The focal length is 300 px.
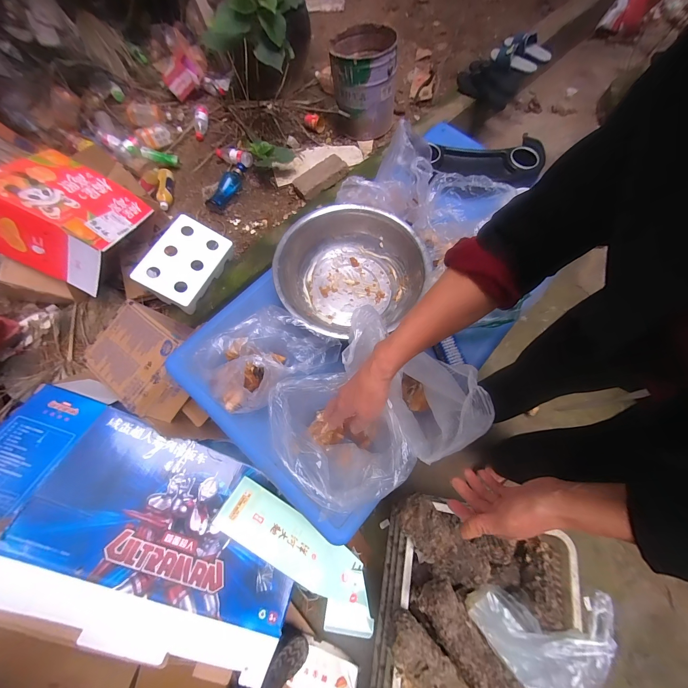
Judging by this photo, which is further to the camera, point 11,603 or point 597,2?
point 597,2

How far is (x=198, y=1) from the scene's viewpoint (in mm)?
1432

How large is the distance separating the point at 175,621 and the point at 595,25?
9.915 ft

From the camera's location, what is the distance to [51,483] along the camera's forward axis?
0.667m

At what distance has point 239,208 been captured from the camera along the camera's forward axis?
123.9 cm

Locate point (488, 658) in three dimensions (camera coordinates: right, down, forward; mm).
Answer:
(295, 643, 609)

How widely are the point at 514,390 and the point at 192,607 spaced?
0.890 m

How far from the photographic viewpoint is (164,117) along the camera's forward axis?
1.385m

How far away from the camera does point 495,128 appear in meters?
1.526

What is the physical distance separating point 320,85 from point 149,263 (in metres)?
1.219

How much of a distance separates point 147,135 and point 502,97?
1620 mm

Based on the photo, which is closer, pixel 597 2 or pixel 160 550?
pixel 160 550

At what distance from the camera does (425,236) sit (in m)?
0.794

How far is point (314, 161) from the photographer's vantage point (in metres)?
1.328

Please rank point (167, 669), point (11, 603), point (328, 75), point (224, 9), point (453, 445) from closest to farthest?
point (453, 445)
point (11, 603)
point (167, 669)
point (224, 9)
point (328, 75)

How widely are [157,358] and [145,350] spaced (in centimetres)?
3.9

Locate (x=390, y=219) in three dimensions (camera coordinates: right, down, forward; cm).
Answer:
(11.8, -31.4, 75.2)

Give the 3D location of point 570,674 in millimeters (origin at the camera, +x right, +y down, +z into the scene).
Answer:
(413, 602, 543)

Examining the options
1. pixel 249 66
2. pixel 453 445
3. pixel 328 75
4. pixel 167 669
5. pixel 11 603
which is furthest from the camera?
pixel 328 75

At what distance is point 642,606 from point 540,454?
19.10 inches

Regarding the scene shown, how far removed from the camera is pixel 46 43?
1299mm

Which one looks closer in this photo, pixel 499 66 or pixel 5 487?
pixel 5 487

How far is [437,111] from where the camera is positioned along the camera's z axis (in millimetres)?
1323
